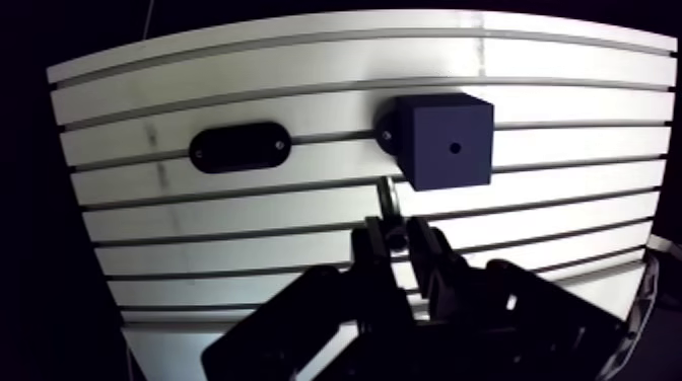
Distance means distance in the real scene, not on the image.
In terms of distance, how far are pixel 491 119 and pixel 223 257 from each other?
320mm

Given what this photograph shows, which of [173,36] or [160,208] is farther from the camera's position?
[160,208]

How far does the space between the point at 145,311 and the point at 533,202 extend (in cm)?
51.8

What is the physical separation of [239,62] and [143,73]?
0.102 m

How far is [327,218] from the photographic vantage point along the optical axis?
1.377 ft

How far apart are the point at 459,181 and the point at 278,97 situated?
0.188m

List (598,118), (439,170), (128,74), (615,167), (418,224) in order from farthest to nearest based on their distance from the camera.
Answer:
(615,167)
(598,118)
(128,74)
(439,170)
(418,224)

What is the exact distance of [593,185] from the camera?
1.371ft

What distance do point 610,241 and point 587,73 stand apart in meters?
0.253

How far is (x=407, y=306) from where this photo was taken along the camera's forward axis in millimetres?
104

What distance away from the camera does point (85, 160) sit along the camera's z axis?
0.382 metres

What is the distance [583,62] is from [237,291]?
493 millimetres

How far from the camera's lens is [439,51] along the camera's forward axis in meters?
0.356

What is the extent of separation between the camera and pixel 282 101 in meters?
0.371

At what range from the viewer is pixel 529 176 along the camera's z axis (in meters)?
0.411

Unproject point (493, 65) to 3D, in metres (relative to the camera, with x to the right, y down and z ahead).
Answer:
(0.173, -0.134, 0.361)

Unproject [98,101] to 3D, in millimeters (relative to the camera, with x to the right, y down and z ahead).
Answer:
(-244, -100, 358)

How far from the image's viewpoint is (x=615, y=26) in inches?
13.43

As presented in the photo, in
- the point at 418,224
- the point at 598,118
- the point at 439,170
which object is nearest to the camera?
the point at 418,224

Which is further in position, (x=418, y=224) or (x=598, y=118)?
(x=598, y=118)

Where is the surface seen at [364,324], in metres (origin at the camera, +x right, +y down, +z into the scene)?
(0.011, 0.036, 0.104)

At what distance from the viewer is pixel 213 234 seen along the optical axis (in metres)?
0.426

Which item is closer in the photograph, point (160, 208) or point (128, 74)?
point (128, 74)
